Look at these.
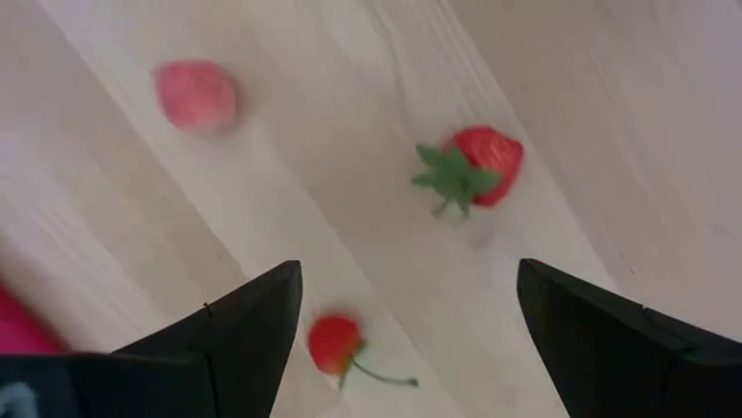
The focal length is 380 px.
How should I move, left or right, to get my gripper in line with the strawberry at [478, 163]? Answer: right
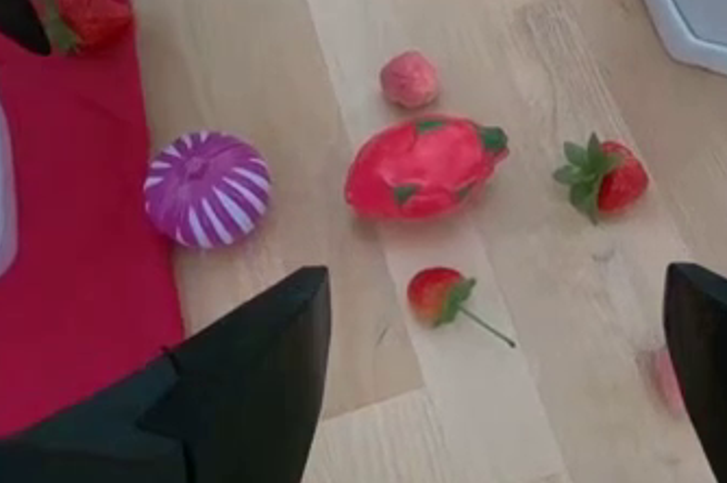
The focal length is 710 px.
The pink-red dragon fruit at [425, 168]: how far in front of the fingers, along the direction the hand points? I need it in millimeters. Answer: 196
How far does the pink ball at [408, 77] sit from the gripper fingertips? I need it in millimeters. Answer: 255
